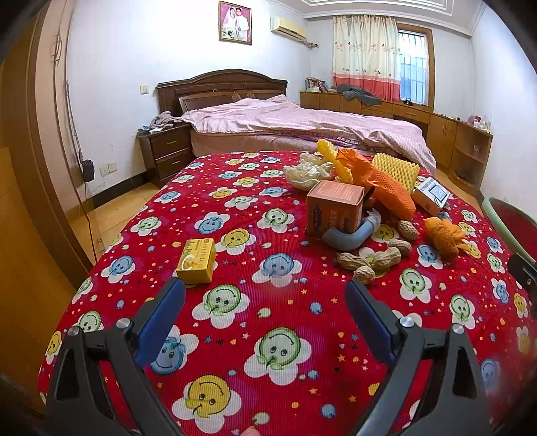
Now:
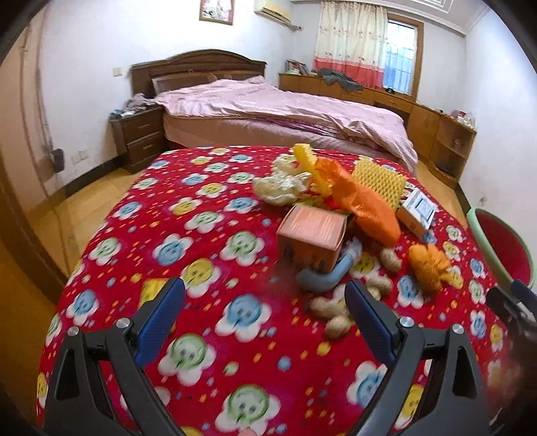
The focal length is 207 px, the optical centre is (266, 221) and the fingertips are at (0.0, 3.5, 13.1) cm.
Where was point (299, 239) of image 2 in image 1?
[324, 198]
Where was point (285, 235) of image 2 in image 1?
[312, 196]
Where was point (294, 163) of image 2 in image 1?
[319, 156]
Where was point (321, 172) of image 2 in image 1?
[341, 160]
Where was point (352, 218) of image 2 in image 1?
[370, 193]
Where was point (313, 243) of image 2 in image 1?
[336, 200]
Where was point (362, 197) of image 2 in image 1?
[378, 174]
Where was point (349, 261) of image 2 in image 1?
[370, 225]
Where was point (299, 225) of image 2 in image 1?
[324, 191]
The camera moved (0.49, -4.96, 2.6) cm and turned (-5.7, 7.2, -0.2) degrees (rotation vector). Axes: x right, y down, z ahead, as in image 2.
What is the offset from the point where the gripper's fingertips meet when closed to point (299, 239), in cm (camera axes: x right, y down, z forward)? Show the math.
Same point in image 1: (324, 198)
Lens distortion: small
Corrected for the turn = (324, 198) rotated by (5.7, -7.2, 0.2) degrees = (298, 178)
Parallax in y = 178 - 239 = -61 px
Pixels from centre = 178 - 221 = -43 px
Depth = (focal length * move down - pixels from centre * move ahead) / parallax = (207 * (-4.96) - (-43) * 2.6) / (-61) = (-1026.72 - (-111.8)) / (-61) = -914.92 / (-61) = 15.0 cm
Right of the camera = (x - centre x) * depth / focal length = (299 - 266) * 15.0 / 207 = 2.4 cm
Down from the camera = (y - centre y) * depth / focal length = (239 - 221) * 15.0 / 207 = 1.3 cm
From the fingertips = (right, down, depth) - fingertips = (2.4, 1.3, 15.0) - (0.0, 3.5, 13.1) = (2.4, -2.2, 1.9) cm
Between the fingers? no
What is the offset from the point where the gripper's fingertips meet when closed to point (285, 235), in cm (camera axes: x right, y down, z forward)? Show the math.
Same point in image 1: (312, 196)
Lens distortion: small
Corrected for the turn = (312, 196) rotated by (5.7, -7.2, 0.2) degrees = (286, 176)
Parallax in y = 176 - 235 = -59 px
Pixels from centre = 176 - 221 = -45 px
Depth = (focal length * move down - pixels from centre * move ahead) / parallax = (207 * (-4.96) - (-45) * 2.6) / (-59) = (-1026.72 - (-117)) / (-59) = -909.72 / (-59) = 15.4 cm
Right of the camera = (x - centre x) * depth / focal length = (285 - 266) * 15.4 / 207 = 1.4 cm
Down from the camera = (y - centre y) * depth / focal length = (235 - 221) * 15.4 / 207 = 1.0 cm
From the fingertips = (right, down, depth) - fingertips = (1.4, 1.0, 15.4) - (0.0, 3.5, 13.1) = (1.4, -2.5, 2.3) cm
Between the fingers? no
